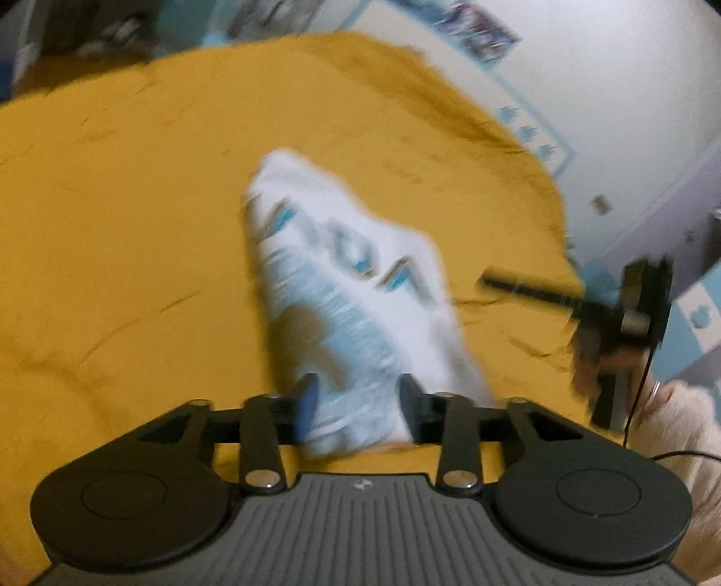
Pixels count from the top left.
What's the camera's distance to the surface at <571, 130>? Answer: Approximately 1.60 metres.
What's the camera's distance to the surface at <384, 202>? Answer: Approximately 0.52 metres.
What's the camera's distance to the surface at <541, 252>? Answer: Approximately 1.03 metres.
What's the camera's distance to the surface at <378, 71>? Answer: Approximately 1.24 metres.
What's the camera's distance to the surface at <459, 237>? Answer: Approximately 0.63 metres.
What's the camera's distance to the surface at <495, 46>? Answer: Approximately 1.43 metres.
